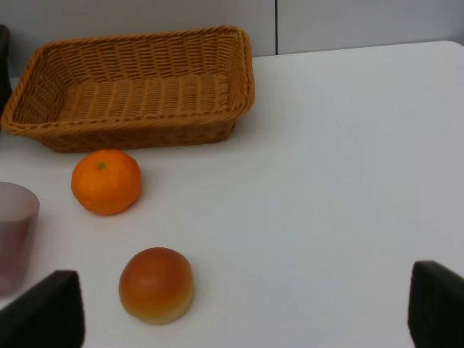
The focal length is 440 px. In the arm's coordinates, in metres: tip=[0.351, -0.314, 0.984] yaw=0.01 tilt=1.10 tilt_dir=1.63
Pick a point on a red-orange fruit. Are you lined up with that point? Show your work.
Red-orange fruit: at (156, 283)
Going straight down, the gripper lands: below the image
Error right in the image: about -0.088 m
Error up in the image: about 0.112 m
Image right, in the arm's axes = (cos(yaw), sin(yaw)) = (cos(0.01), sin(0.01)) = (1.000, 0.010)
Image up, in the arm's axes = (-sin(yaw), cos(yaw)) = (-0.010, 1.000)
Move = error right * image right + error up * image up = -0.088 * (1.000, 0.010) + 0.112 * (-0.010, 1.000) = (-0.089, 0.111) m
New position = tip + move = (0.351, -0.314) + (-0.089, 0.111) = (0.262, -0.203) m
Distance to move = sqrt((-0.089)^2 + 0.111^2) = 0.142 m
Lined up (within 0.02 m)? 0.142 >= 0.02, so no
